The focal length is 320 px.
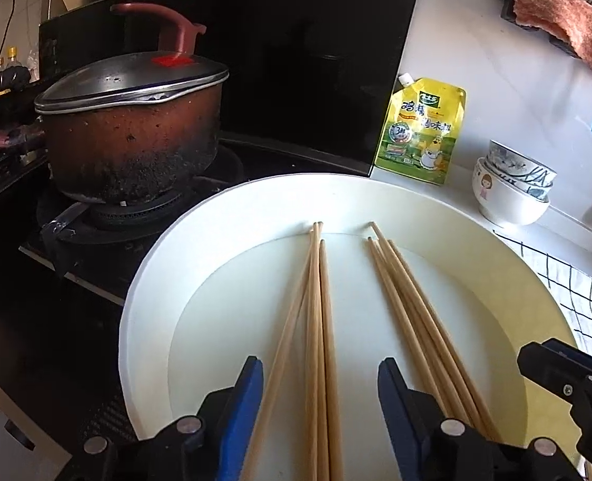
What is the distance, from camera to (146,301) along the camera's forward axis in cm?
15.6

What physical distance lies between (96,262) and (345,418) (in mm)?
248

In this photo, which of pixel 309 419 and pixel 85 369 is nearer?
pixel 309 419

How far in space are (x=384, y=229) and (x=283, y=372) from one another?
0.172m

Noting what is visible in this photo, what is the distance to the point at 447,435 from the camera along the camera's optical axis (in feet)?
0.205

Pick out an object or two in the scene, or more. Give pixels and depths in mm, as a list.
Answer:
- white round basin (148,278): 161 mm
- yellow seasoning pouch (422,136): 485 mm
- scorched pot (132,141): 217 mm

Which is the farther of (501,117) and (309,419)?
(501,117)

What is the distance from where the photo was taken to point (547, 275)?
338 mm

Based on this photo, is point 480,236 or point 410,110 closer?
point 480,236

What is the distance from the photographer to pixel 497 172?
39.2 centimetres

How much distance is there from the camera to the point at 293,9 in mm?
389

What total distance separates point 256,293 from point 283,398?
85 mm

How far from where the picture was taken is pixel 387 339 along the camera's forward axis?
8.34 inches

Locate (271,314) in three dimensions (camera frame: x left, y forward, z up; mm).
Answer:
(17, 217, -51)

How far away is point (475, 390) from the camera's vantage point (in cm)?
17.2

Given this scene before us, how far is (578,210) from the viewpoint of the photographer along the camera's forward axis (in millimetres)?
449

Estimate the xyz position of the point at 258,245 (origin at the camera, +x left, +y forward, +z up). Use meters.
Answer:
(0.031, 0.272, -0.004)

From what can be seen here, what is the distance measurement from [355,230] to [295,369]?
6.12 inches
